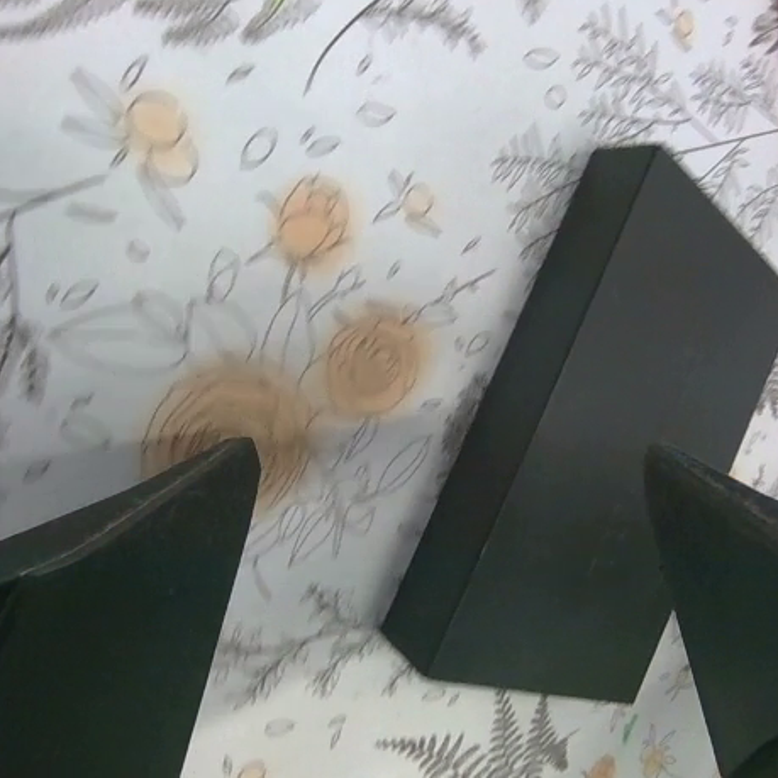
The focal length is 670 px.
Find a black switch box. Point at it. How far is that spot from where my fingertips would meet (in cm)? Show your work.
Where the fingertips would meet: pixel (448, 457), depth: about 14.9 cm
Black switch box: pixel (650, 329), depth: about 19.6 cm
Forward = object depth - fingertip depth = 19.6 - 14.9 = 4.7 cm
Right of the fingertips: about 5.9 cm
Down from the fingertips: about -3.2 cm
Distance = sqrt(forward^2 + right^2 + down^2) = sqrt(4.7^2 + 5.9^2 + (-3.2)^2) = 8.2 cm
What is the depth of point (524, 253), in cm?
19.4
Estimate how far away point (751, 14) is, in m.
0.233
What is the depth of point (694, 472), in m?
0.121
